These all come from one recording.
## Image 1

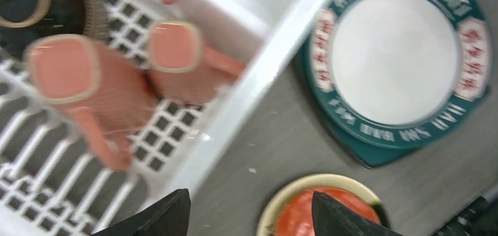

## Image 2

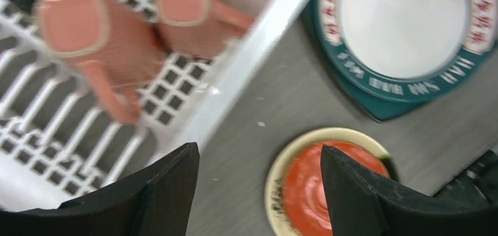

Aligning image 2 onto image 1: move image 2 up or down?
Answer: down
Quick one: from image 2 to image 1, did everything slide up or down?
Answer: down
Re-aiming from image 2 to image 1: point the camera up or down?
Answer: up
